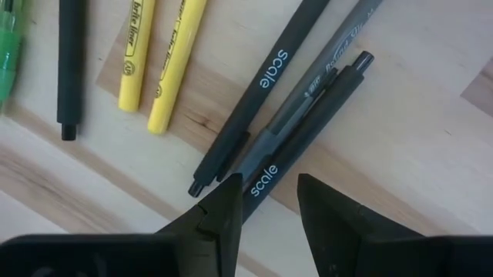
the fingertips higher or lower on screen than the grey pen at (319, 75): lower
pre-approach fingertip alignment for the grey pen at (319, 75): right 0.020 m, up 0.044 m
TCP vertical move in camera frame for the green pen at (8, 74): up
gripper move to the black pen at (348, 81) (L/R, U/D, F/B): right 0.033 m, up 0.042 m, forward 0.015 m
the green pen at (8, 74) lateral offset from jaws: left 0.131 m
